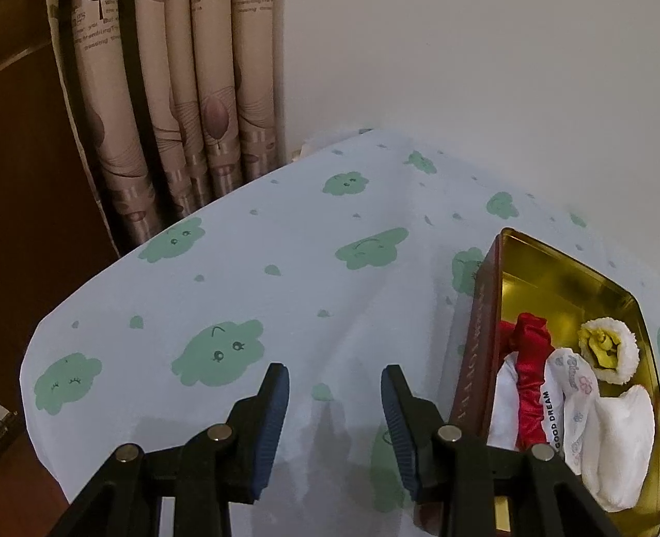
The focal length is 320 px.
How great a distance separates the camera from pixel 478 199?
36.3cm

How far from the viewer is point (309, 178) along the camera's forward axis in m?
0.36

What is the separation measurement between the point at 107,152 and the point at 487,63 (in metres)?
0.60

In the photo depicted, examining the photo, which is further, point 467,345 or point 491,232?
point 491,232

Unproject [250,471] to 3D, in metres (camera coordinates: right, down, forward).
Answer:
(-0.020, 0.048, 0.063)

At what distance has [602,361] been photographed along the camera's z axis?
0.18 meters

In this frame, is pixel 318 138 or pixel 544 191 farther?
pixel 318 138

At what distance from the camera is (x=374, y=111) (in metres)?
0.50

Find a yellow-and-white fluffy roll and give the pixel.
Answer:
(608,349)

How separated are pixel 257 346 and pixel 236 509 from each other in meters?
0.10

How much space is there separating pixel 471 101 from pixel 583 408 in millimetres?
422

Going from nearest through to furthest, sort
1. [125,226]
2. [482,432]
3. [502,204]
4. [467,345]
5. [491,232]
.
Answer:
1. [482,432]
2. [467,345]
3. [491,232]
4. [502,204]
5. [125,226]

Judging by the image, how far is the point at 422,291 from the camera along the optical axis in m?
0.23

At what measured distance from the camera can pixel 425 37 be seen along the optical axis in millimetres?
368

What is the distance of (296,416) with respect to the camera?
16.2 centimetres

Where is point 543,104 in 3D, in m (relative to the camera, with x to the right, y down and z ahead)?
(0.291, -0.231, 0.321)

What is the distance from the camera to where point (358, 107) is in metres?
0.52

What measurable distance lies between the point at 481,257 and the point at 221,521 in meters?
0.30
